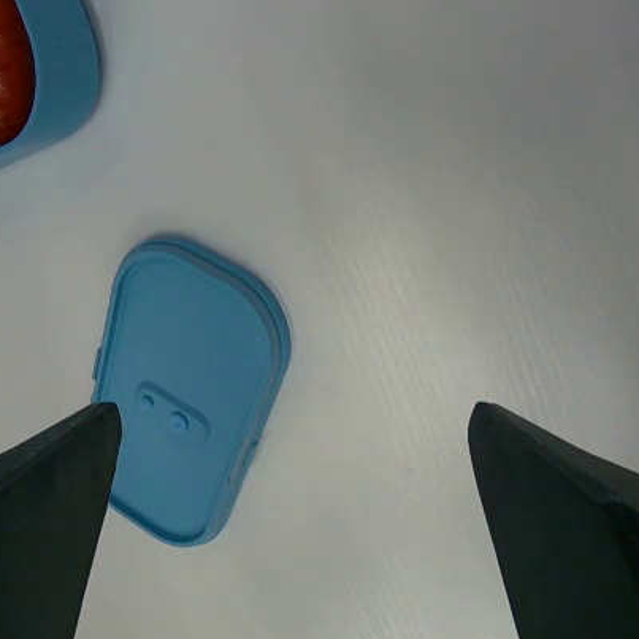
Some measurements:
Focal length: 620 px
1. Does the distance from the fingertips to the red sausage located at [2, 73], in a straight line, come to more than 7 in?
Yes.
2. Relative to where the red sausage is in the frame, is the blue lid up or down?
down
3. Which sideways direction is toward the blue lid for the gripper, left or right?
left
